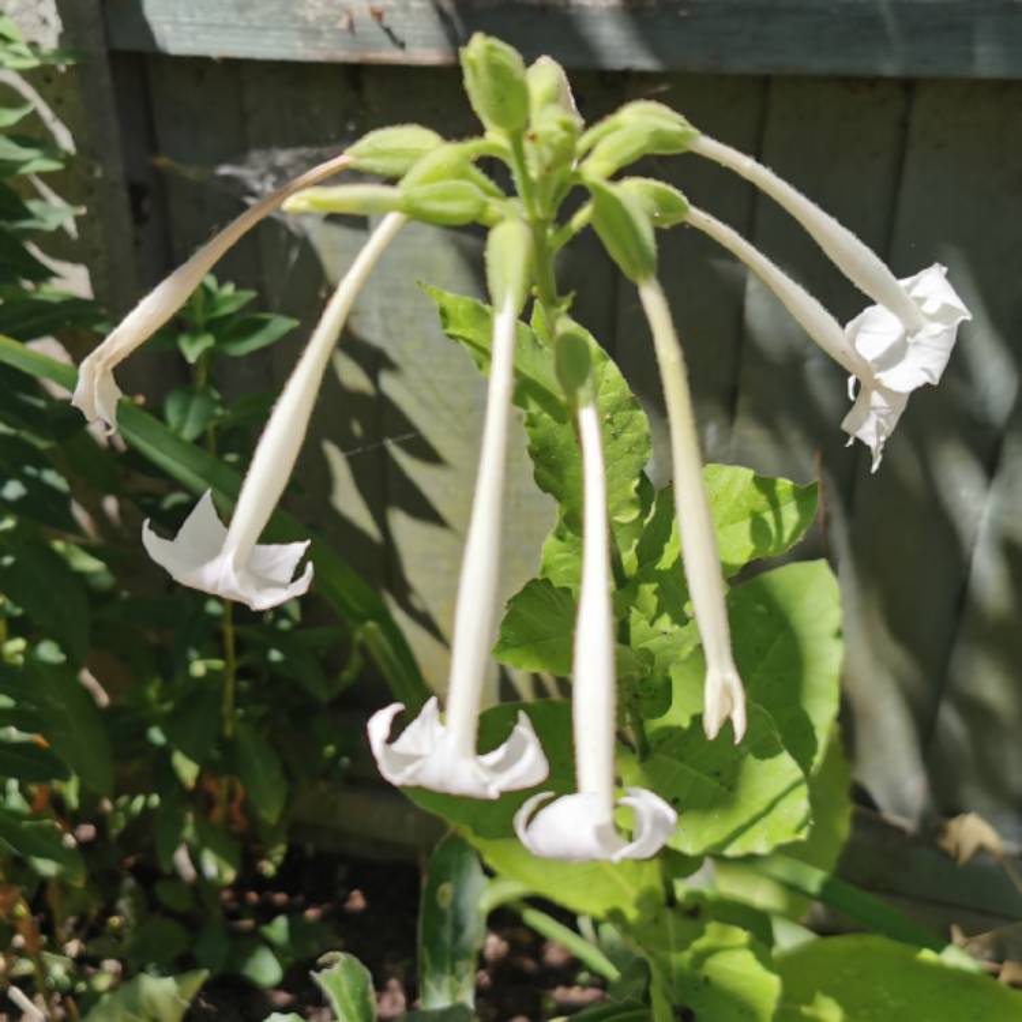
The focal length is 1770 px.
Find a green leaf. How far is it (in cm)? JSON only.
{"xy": [558, 416], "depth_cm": 32.7}
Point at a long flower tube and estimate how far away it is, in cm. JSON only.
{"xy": [474, 601], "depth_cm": 27.6}
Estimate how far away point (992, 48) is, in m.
0.44
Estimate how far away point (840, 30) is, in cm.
44.7
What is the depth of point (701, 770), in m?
0.38
